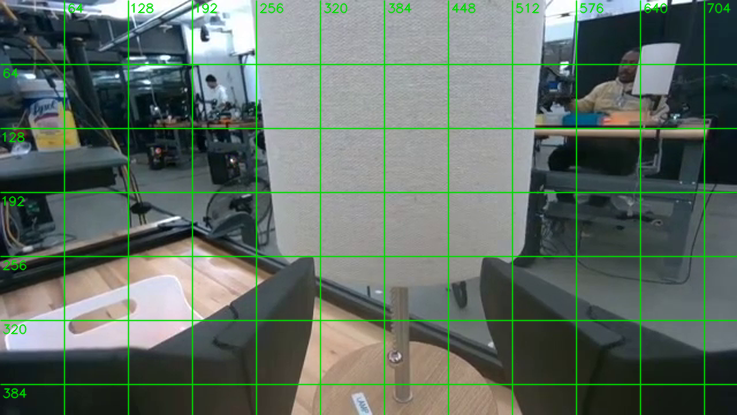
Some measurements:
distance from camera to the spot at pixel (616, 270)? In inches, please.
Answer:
79
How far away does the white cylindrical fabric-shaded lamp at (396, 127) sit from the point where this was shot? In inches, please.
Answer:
7
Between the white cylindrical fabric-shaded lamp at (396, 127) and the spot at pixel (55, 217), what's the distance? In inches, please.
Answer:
169
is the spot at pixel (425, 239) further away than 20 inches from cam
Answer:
No.
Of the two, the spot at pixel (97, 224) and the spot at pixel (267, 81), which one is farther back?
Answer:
spot at pixel (97, 224)
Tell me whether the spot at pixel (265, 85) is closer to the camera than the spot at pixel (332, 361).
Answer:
Yes.
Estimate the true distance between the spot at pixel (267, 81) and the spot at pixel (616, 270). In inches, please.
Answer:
92
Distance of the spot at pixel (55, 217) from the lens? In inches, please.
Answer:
133
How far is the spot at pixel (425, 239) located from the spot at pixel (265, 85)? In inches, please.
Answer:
4
